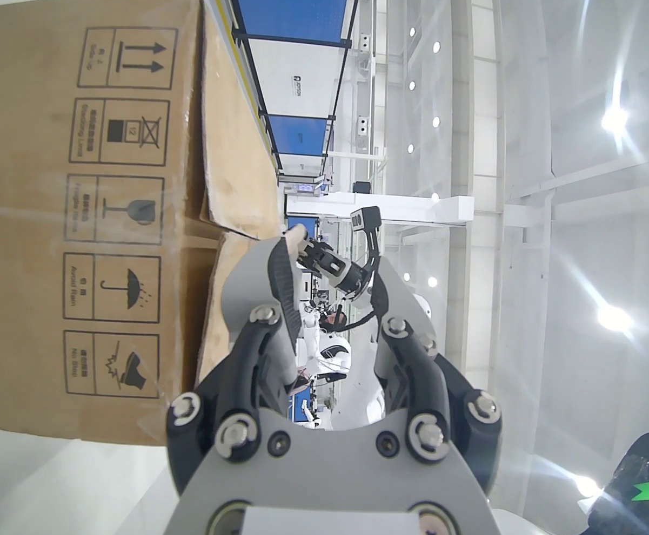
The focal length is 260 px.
Q1. Which is nearer in depth, the spot at (126, 262) or the spot at (287, 93)?
A1. The spot at (126, 262).

Q2. Which is nearer in depth, the spot at (240, 17) or the spot at (270, 430)?
A2. The spot at (270, 430).

Q3. Which is nearer in depth, the spot at (168, 12) or the spot at (388, 208)?
A3. The spot at (168, 12).

Q4. Does the spot at (284, 80) sit beyond the 610 cm mark from the camera?
A4. No.

Q5. Estimate the true distance between the spot at (388, 208) and the spot at (287, 93).
A5. 351 cm.

